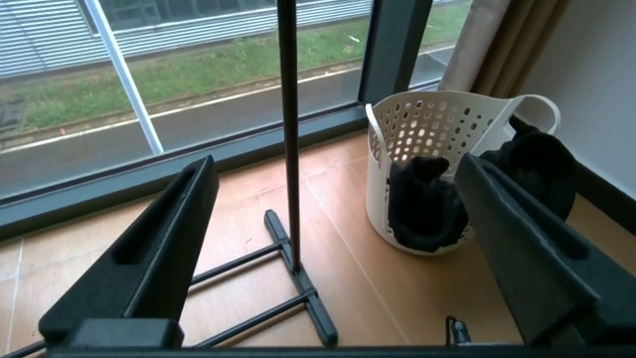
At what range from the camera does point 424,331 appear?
71.3 cm

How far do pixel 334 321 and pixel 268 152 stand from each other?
590 mm

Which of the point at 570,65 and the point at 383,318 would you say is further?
the point at 570,65

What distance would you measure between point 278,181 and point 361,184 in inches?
10.10

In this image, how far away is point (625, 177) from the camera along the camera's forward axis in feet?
3.21

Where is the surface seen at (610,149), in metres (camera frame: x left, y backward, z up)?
(-0.918, -0.992, 0.093)

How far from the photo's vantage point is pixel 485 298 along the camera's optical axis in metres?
0.76

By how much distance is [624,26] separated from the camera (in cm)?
89.4

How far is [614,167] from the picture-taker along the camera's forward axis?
99.8cm

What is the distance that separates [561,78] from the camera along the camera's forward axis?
1060 mm

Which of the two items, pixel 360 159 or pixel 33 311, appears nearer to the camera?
pixel 33 311

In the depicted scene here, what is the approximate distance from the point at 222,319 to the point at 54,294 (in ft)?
1.27

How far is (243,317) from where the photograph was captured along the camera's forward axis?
0.71m

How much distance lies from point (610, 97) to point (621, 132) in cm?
10.9

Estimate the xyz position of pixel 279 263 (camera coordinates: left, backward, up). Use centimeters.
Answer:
(8.8, -80.0, -20.7)

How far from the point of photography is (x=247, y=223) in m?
0.88

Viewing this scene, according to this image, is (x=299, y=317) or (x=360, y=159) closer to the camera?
(x=299, y=317)

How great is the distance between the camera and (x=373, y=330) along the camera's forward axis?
0.71 meters

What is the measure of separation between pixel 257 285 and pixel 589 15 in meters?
1.22

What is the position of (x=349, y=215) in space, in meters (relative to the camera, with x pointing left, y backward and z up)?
(-0.096, -0.913, -0.101)

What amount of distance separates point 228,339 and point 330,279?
261mm
